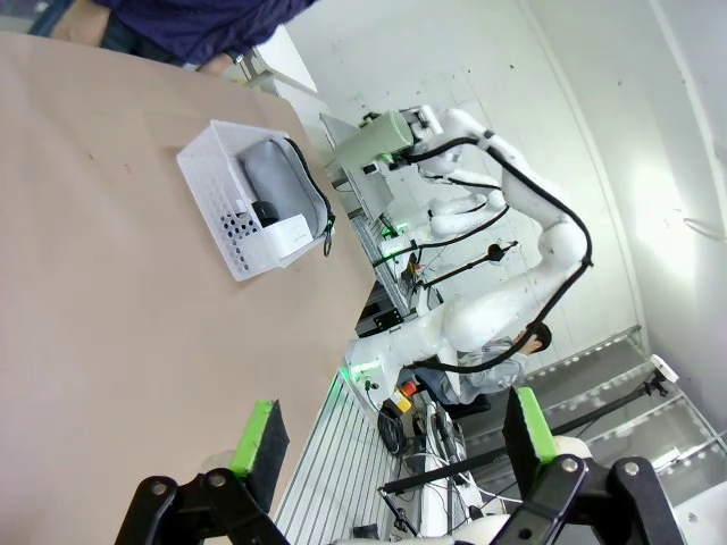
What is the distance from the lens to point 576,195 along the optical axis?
2770 millimetres

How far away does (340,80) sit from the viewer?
292.1 cm

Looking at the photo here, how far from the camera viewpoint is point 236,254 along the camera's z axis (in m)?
0.521

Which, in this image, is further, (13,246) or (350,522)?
(350,522)

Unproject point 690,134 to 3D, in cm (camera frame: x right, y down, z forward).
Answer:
(161.0, -71.0, 147.8)

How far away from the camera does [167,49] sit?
56.4 cm

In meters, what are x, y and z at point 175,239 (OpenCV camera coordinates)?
(-0.219, -0.046, 0.445)

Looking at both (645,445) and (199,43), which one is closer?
(199,43)

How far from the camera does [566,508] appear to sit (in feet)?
0.241

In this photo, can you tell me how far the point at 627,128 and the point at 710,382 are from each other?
5.823 feet

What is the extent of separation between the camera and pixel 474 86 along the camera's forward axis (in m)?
2.711

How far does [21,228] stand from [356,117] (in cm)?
301.5

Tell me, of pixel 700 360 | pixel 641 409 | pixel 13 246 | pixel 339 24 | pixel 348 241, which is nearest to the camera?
pixel 13 246

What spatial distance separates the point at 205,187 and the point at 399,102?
2.714m

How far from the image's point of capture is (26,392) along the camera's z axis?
0.690ft

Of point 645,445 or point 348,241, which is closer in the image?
point 348,241

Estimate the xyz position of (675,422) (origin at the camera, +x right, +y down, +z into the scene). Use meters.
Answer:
(2.224, 1.029, 2.202)

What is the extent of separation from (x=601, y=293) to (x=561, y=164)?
1.101 m

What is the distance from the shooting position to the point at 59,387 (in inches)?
9.42

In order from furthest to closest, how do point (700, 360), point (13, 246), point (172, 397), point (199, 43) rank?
point (700, 360)
point (199, 43)
point (172, 397)
point (13, 246)

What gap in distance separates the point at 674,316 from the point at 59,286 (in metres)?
3.231

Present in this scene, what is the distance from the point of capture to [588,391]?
2816 millimetres

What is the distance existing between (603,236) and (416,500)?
8.753 feet
